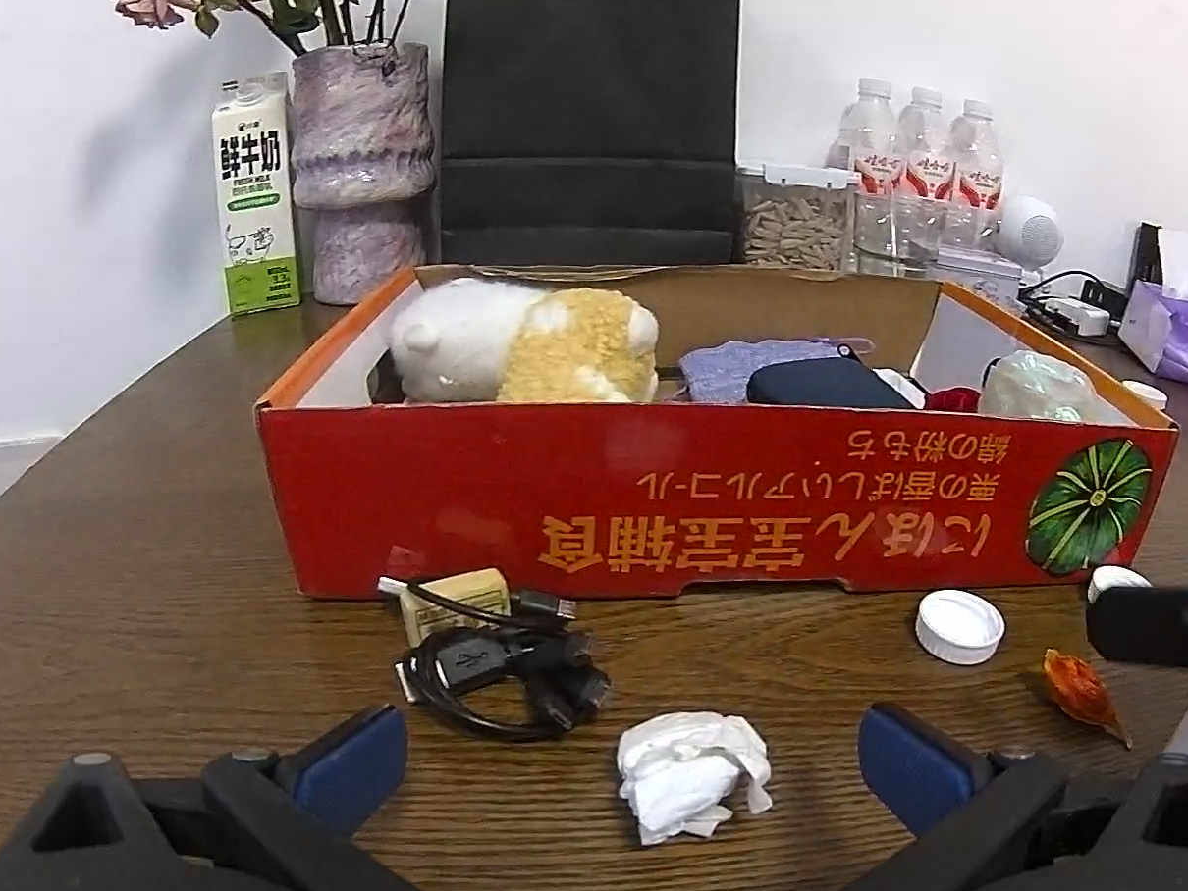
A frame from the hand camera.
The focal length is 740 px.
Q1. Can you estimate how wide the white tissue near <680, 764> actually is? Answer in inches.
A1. ~1.3 inches

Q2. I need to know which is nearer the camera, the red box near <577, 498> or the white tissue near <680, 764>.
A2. the white tissue

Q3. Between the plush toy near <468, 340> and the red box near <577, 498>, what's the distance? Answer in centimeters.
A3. ~11.7 centimeters

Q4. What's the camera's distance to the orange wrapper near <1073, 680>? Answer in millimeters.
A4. ~192 millimeters

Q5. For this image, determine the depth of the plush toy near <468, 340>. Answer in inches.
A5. ~11.7 inches

